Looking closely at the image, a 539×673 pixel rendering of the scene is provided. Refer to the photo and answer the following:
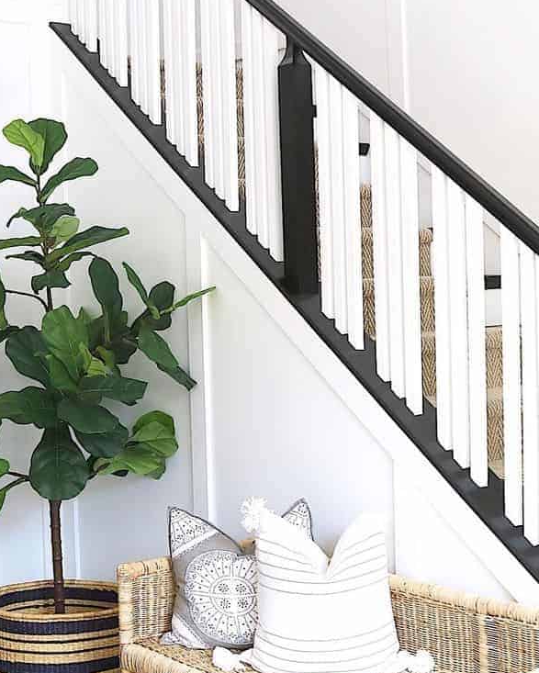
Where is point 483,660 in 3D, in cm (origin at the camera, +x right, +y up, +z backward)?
(50, -75, -279)

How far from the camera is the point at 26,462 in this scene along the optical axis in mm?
4352

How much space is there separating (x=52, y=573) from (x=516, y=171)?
2.13 m

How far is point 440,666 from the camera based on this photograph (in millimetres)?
2902

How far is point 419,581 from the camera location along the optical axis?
3.01 metres

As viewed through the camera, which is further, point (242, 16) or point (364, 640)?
point (242, 16)

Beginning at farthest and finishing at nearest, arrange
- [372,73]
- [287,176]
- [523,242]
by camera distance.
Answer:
[372,73]
[287,176]
[523,242]

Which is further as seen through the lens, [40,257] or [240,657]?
[40,257]

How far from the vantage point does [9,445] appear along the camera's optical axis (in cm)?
431

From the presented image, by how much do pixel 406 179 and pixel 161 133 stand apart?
1.22m

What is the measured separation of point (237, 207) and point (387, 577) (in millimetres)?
1286

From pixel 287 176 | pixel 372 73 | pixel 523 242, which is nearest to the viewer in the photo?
pixel 523 242

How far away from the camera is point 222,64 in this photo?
3696mm

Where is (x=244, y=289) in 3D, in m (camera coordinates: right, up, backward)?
(-0.07, 0.14, -3.62)

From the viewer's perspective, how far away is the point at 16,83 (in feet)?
14.3

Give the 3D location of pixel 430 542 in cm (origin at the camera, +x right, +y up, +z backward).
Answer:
(40, -51, -302)

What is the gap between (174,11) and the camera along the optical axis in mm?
3922

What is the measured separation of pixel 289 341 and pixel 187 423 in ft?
1.92

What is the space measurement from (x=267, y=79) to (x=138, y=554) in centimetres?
165

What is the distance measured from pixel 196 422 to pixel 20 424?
1.95ft

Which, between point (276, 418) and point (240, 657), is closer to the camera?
point (240, 657)

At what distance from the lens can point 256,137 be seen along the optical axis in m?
3.54

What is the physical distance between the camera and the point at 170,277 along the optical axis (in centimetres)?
394
